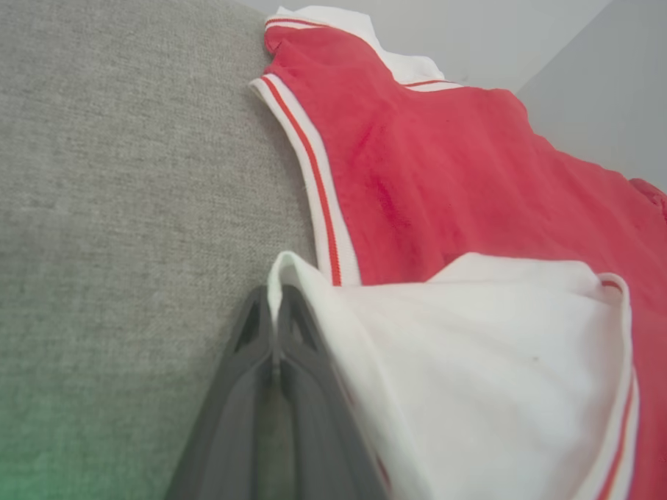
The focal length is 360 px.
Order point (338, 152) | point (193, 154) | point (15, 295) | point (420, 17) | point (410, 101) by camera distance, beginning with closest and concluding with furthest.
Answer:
1. point (15, 295)
2. point (193, 154)
3. point (338, 152)
4. point (410, 101)
5. point (420, 17)

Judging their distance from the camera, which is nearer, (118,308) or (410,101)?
(118,308)

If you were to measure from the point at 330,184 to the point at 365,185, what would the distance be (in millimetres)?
16

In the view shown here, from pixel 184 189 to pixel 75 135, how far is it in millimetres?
36

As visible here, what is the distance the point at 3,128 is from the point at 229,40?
0.111 meters

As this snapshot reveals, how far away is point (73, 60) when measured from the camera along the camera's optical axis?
109 millimetres

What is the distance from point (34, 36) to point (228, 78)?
7.1cm

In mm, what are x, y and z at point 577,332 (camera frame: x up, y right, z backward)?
(-28, 84, -136)

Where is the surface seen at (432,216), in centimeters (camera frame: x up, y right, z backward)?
(1.3, 3.7, -14.3)

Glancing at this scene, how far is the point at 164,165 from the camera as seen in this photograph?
10.6cm

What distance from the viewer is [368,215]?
0.133 metres

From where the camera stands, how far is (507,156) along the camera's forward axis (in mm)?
206

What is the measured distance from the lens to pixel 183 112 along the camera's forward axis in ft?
0.398

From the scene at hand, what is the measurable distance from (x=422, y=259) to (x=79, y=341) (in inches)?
4.08

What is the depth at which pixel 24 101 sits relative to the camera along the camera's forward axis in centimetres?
9.2

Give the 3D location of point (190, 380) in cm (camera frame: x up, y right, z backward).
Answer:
(-3.0, -3.3, -8.1)

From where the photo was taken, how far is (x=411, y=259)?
12.9 centimetres

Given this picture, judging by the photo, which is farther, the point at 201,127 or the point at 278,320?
the point at 201,127

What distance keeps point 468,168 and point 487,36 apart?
0.452m

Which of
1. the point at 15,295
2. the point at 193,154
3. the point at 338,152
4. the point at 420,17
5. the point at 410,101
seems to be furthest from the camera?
the point at 420,17

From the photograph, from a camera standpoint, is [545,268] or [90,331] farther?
[545,268]

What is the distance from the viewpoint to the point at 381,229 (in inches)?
5.19

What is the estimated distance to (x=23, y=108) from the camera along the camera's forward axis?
9.1cm
